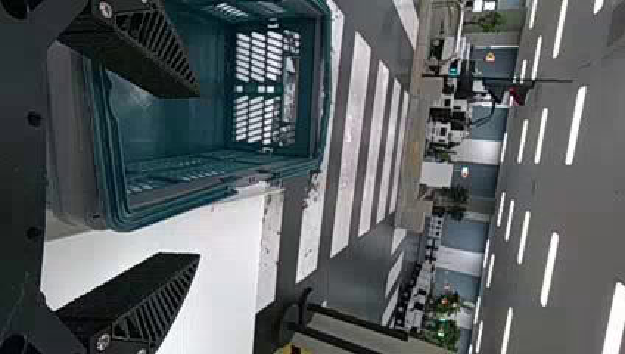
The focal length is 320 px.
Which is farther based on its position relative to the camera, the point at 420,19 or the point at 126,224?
the point at 420,19

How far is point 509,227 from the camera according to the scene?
30.465ft

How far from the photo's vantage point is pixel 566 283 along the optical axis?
4512mm

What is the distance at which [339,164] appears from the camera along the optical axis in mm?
3149

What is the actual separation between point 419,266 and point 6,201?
1393.1 cm

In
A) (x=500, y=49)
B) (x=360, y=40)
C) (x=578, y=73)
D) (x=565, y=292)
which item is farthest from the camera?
(x=500, y=49)

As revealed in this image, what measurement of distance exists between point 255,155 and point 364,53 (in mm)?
3239

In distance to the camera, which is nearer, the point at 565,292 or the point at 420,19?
the point at 565,292

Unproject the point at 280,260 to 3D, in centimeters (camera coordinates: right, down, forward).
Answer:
(-22.9, 61.2, 230.4)

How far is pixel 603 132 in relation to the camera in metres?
4.117

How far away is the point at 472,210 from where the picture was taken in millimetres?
14014

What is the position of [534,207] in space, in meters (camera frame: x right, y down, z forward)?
(4.833, 0.693, 6.913)

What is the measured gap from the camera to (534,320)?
564.5 centimetres

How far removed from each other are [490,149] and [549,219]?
28.708 ft

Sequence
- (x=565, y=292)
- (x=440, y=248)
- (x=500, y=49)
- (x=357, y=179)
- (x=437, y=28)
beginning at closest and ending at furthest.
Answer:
(x=357, y=179)
(x=565, y=292)
(x=437, y=28)
(x=500, y=49)
(x=440, y=248)

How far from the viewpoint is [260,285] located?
2098 millimetres

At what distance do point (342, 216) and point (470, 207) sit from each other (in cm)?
1256.7

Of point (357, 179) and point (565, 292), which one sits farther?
point (565, 292)

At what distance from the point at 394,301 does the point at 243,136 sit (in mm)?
8617

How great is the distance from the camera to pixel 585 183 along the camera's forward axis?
4.418m

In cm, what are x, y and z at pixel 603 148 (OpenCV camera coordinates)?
(371.1, -34.8, 404.1)

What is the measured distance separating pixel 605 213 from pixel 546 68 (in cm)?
529.0

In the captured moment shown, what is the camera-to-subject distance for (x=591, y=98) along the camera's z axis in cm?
465.1
